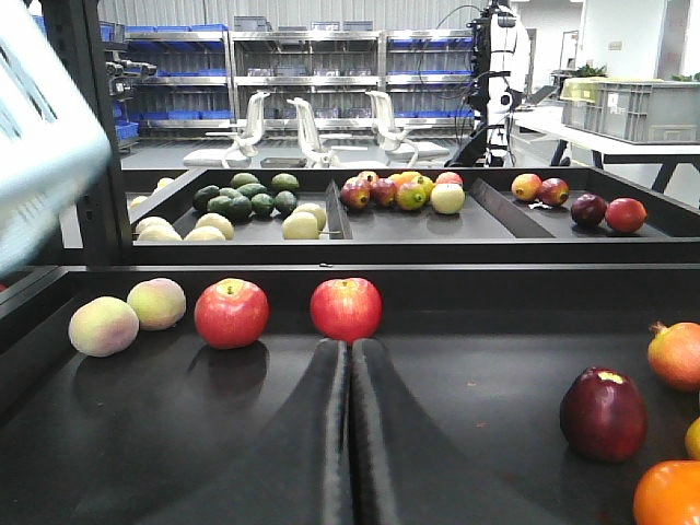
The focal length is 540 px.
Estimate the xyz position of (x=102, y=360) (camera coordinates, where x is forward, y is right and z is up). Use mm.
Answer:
(709, -321, -148)

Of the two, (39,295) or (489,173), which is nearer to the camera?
(39,295)

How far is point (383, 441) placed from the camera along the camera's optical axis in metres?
0.077

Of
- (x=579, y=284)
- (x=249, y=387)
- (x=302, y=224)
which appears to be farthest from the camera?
(x=302, y=224)

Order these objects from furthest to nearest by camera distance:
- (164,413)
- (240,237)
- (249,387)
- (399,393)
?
1. (240,237)
2. (249,387)
3. (164,413)
4. (399,393)

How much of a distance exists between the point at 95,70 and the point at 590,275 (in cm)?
80.0

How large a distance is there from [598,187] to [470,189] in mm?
347

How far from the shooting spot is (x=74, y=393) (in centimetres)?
64.0

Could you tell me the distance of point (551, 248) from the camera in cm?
93.5

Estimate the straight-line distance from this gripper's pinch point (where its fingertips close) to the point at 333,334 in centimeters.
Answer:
60.8

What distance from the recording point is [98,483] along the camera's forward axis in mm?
501

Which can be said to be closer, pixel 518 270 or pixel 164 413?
pixel 164 413

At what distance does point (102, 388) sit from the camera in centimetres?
65.1

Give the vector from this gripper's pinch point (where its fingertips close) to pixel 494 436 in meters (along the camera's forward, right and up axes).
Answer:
(0.441, 0.150, -0.166)

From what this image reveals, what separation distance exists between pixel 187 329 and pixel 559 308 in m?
0.568

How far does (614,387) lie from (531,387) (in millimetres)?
152

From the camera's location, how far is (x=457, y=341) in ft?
2.488

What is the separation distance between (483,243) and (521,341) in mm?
227

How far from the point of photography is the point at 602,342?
2.459 feet

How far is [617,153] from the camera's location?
203.9cm

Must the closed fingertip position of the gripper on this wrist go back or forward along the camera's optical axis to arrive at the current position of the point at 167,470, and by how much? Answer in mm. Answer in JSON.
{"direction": "forward", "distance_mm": 397}

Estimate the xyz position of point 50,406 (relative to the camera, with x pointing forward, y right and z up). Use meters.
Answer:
(0.616, -0.336, -0.180)

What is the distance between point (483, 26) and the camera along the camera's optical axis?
229.5 centimetres

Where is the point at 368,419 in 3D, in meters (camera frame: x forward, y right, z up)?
(0.085, 0.003, -0.027)

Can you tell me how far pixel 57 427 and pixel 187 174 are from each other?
1051 mm

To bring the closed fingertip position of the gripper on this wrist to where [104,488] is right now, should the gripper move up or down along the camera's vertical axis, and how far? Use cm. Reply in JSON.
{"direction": "down", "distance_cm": 18.9}

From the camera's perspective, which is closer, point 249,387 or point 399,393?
point 399,393
